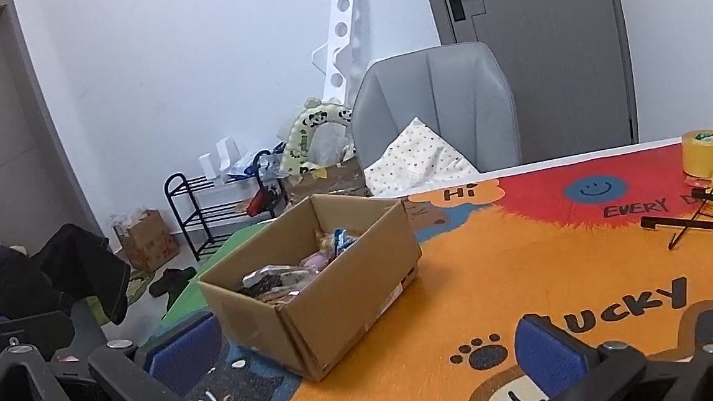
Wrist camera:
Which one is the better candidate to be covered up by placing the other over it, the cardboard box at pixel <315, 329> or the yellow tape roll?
The yellow tape roll.
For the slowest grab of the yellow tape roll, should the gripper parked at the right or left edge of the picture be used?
Left.
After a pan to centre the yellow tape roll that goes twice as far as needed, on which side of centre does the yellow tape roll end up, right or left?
Left.
